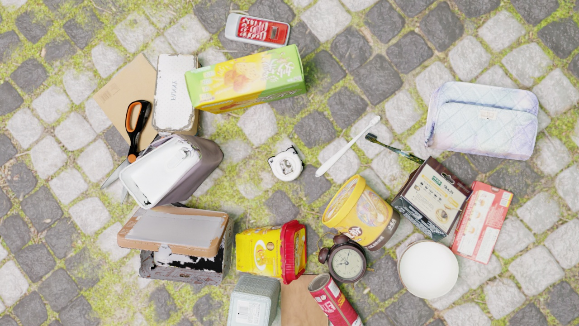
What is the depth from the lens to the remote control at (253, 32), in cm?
87.2
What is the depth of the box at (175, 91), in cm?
85.1
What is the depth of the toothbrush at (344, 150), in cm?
85.8
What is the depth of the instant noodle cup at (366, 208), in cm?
81.2
